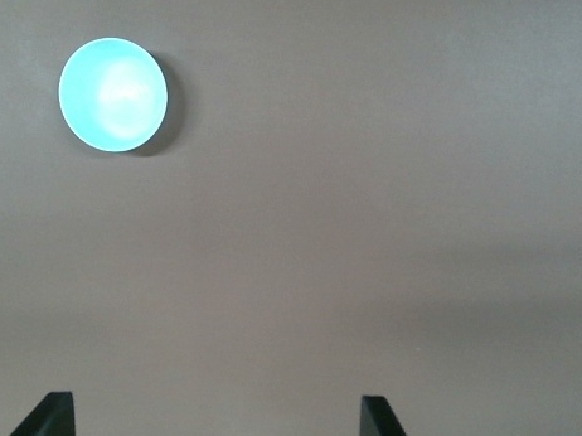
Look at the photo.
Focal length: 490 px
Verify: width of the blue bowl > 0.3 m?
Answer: No.
